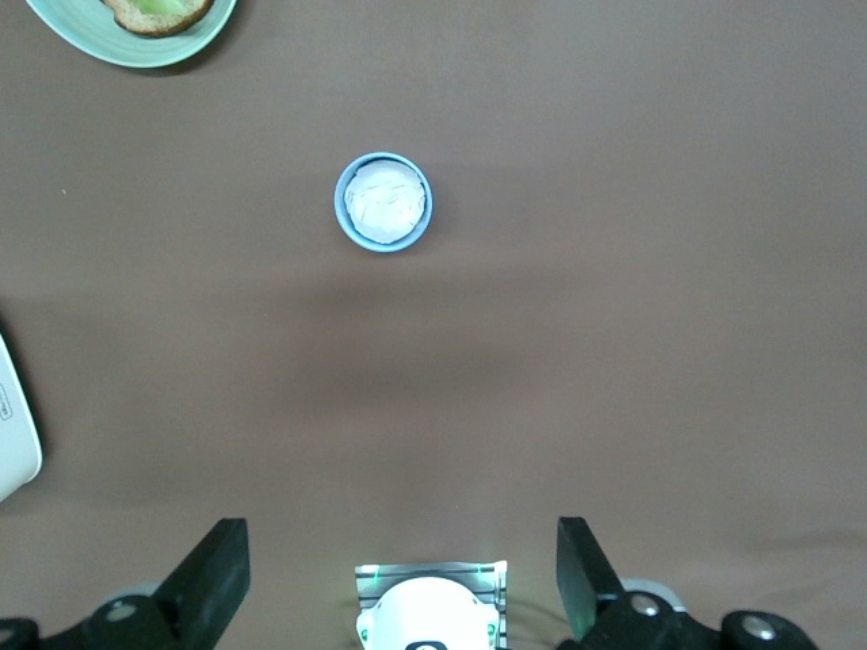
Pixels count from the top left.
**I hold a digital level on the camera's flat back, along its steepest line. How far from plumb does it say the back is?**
71 deg.

